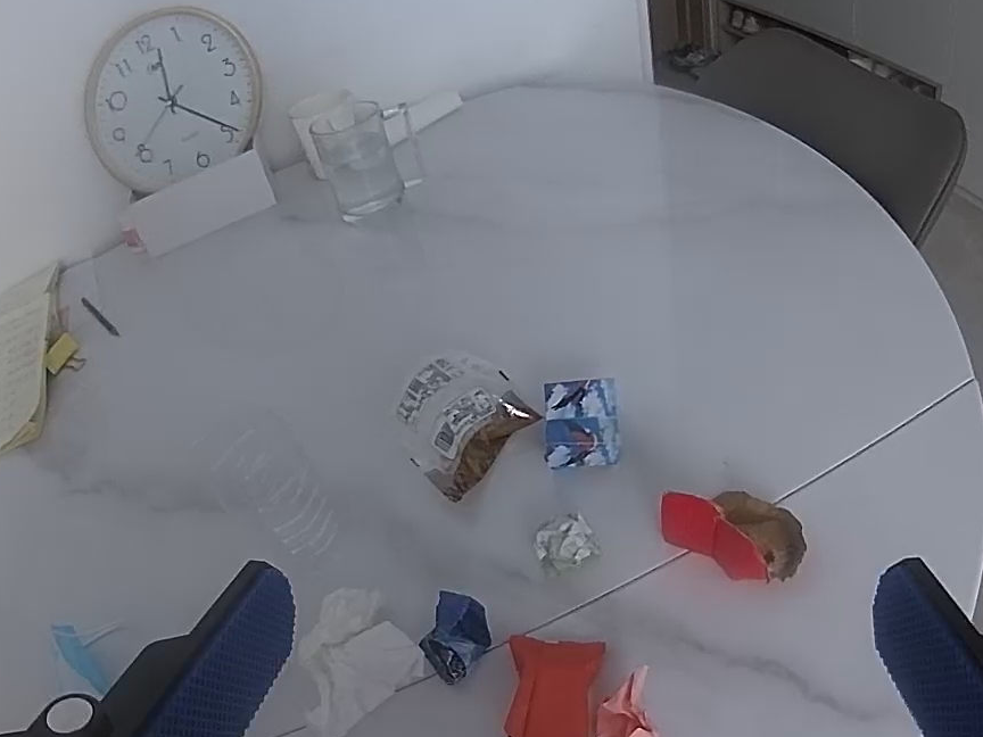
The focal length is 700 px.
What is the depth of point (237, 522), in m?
0.489
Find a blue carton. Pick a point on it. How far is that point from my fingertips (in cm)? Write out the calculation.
Where the fingertips would meet: pixel (587, 563), depth ≈ 12.9 cm
Blue carton: pixel (580, 408), depth ≈ 48.2 cm
Ahead = object depth − fingertip depth = 48.2 − 12.9 = 35.3 cm
Right of the fingertips ≈ -0.2 cm
Down from the fingertips ≈ -1.0 cm
Straight-line distance = √(ahead² + right² + down²) = √(35.3² + (-0.2)² + (-1.0)²) = 35.3 cm
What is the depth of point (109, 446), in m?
0.562
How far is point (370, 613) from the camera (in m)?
0.410
